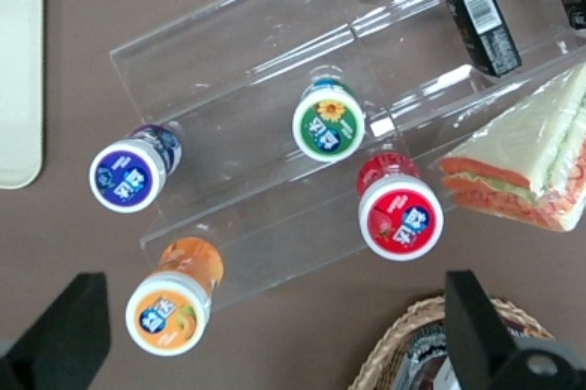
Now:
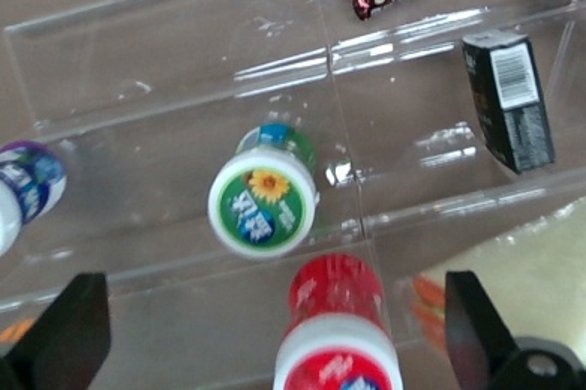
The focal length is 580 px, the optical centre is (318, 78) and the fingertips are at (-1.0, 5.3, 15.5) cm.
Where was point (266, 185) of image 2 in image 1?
[329, 111]
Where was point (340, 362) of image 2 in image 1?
[399, 200]
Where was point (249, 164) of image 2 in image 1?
[315, 99]
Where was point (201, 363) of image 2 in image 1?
[304, 251]
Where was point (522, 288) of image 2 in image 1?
[507, 140]
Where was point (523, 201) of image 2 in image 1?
[505, 95]
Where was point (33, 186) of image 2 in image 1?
[165, 150]
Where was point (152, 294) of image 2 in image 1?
[262, 206]
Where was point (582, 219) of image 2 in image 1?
[543, 95]
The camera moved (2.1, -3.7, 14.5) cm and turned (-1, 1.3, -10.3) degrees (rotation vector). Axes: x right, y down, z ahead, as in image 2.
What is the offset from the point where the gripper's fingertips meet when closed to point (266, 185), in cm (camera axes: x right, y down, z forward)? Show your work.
Same point in image 1: (329, 111)
Lens distortion: small
Corrected for the turn = (329, 111) rotated by (1, -1.3, 10.3) degrees = (311, 101)
Disparity in y = 101 - 185 = -84 px
Pixels from centre = 101 - 78 = 23 px
Depth = (focal length * move down - pixels from centre * move ahead) / disparity = (580 * (-3.7) - 23 * 14.5) / (-84) = (-2146 - 333.5) / (-84) = -2479.5 / (-84) = 29.5 cm
Right of the camera = (x - centre x) * depth / focal length = (266 - 318) * 29.5 / 580 = -2.6 cm
Down from the camera = (y - centre y) * depth / focal length = (185 - 78) * 29.5 / 580 = 5.4 cm
From the fingertips = (right, down, depth) - fingertips = (-2.6, 5.4, 29.5) - (-1.0, 5.3, 15.5) = (-1.6, 0.1, 14.0) cm
Between the fingers? no
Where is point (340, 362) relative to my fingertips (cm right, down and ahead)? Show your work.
Same point in image 1: (399, 200)
Lens distortion: small
Corrected for the turn = (399, 200) rotated by (1, -1.3, 10.3) degrees = (363, 200)
Disparity in y = 200 - 362 = -162 px
Pixels from centre = 200 - 78 = 122 px
Depth = (focal length * move down - pixels from centre * move ahead) / disparity = (580 * (-3.7) - 122 * 14.5) / (-162) = (-2146 - 1769) / (-162) = -3915 / (-162) = 24.2 cm
Right of the camera = (x - centre x) * depth / focal length = (340 - 318) * 24.2 / 580 = 0.9 cm
Down from the camera = (y - centre y) * depth / focal length = (362 - 78) * 24.2 / 580 = 11.8 cm
From the fingertips = (right, down, depth) - fingertips = (0.9, 11.8, 24.2) - (-1.0, 5.3, 15.5) = (1.9, 6.5, 8.7) cm
Between the fingers? no
